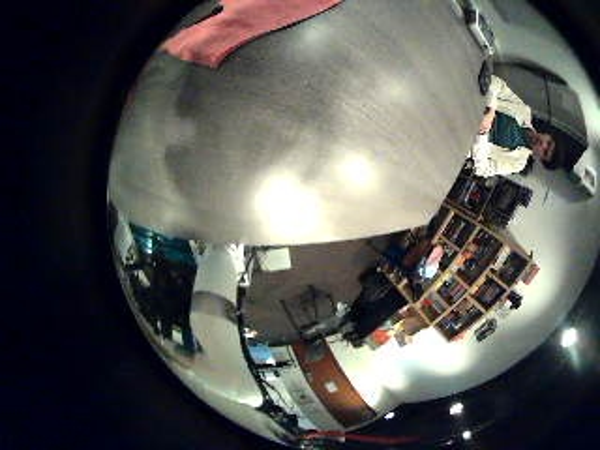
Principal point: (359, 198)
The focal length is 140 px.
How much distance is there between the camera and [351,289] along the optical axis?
2091 mm

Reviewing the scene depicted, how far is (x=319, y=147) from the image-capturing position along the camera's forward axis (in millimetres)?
170

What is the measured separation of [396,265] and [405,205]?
4.357ft

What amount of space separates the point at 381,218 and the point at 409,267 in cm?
120.4

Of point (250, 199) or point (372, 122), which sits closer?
point (250, 199)

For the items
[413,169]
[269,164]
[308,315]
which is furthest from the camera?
[308,315]

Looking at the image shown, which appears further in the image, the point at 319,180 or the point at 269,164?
the point at 319,180

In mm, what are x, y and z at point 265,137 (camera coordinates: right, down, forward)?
(-107, -68, 132)

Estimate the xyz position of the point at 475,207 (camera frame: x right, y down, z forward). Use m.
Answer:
(1.474, 0.115, 1.479)

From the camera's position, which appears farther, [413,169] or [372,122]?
[413,169]

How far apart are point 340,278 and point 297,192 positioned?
1937 millimetres

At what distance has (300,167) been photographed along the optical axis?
17.0 cm

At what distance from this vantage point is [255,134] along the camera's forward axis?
125 mm

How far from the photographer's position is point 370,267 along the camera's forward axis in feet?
6.603

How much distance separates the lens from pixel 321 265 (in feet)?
4.798

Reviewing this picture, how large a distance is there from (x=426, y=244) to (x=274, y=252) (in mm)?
1401

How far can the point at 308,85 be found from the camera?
12.8 cm

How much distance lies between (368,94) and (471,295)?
6.855 ft

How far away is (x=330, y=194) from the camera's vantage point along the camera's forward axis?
0.209 m

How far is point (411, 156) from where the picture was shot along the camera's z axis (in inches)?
10.23

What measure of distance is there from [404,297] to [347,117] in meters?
2.430

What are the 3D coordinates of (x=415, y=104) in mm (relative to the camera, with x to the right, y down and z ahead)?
(97, -165, 208)

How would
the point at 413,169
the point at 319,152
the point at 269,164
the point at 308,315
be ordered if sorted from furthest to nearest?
the point at 308,315 > the point at 413,169 > the point at 319,152 > the point at 269,164
